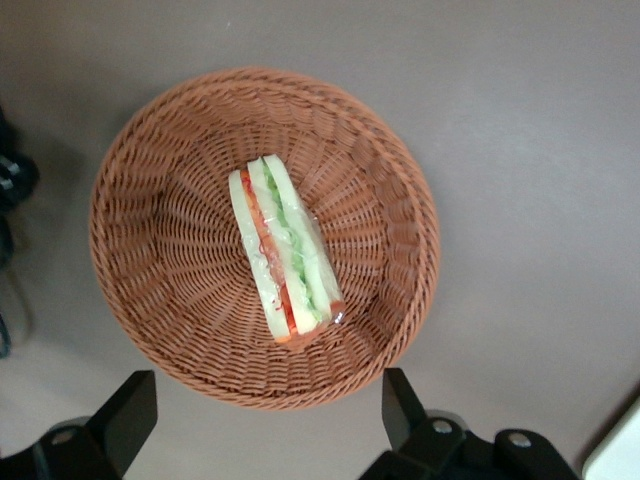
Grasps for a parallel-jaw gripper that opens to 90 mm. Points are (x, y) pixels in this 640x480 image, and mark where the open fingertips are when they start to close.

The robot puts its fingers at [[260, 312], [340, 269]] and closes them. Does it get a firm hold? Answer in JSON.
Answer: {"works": true}

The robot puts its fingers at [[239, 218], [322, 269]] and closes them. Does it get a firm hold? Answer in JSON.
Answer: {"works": false, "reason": "finger_hits_object"}

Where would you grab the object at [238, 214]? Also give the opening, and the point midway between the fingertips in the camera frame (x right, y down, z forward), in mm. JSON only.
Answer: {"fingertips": [[241, 264], [323, 222]], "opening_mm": 70, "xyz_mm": [-30, -1, 281]}

